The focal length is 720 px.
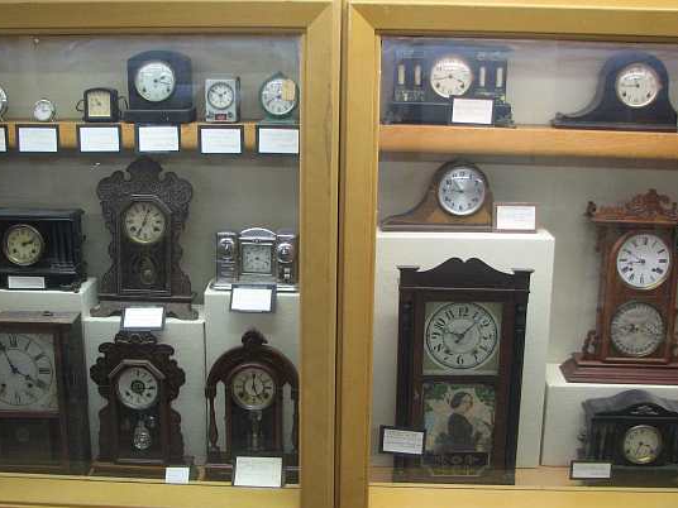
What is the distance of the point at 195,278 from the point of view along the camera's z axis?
4.84ft

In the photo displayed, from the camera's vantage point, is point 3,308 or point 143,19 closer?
point 143,19

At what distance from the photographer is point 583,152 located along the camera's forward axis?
1390 millimetres

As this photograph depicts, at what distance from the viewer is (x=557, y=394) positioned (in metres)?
1.50

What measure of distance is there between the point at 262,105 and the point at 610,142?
669 millimetres

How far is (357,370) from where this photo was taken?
126 cm

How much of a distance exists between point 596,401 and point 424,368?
38 cm

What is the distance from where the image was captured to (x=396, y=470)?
56.5 inches

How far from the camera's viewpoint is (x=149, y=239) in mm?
1464

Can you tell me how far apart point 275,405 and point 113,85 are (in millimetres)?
695

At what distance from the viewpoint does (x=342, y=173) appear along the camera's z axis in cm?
119

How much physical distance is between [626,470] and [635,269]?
415 millimetres

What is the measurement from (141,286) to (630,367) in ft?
3.42

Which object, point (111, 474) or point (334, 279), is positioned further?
point (111, 474)

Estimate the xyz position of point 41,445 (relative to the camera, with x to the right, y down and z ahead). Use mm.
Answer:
(-620, 399, 1492)

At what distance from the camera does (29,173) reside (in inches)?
55.0

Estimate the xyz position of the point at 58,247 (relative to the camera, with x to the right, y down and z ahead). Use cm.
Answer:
(-57, -1, 145)

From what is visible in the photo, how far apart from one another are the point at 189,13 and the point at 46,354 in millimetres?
763

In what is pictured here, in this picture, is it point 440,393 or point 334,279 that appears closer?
point 334,279

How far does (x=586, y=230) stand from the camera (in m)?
1.47

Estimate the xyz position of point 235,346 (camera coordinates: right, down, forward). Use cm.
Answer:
(-21, 19, 144)
